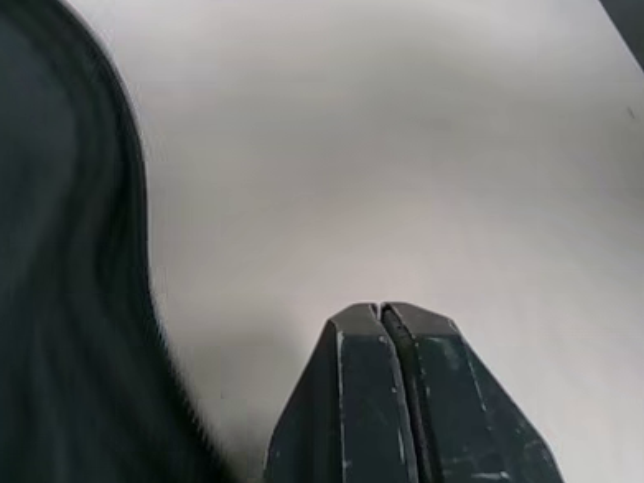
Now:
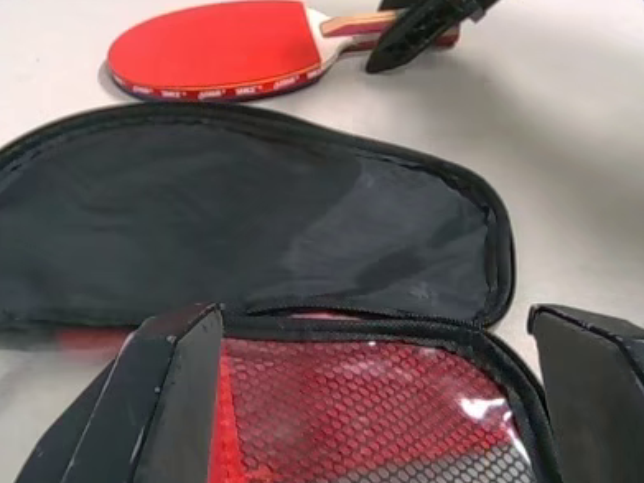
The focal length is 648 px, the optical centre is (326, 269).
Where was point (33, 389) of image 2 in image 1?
out of view
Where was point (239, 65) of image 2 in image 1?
out of view
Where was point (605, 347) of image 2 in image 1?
on the gripper
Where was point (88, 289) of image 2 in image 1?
out of view
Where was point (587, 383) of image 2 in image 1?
on the gripper
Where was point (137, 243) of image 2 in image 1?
out of view
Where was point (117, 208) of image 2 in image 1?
out of view
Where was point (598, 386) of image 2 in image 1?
on the gripper
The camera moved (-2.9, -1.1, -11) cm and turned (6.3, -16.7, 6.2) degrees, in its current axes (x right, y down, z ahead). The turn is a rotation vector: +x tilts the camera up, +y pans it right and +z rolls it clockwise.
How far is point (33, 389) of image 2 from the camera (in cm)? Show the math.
In image 1: out of view, so can't triangulate
Estimated depth ≈ 25.7 cm
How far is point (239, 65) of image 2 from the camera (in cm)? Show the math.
In image 1: out of view, so can't triangulate
Estimated depth ≈ 46.9 cm
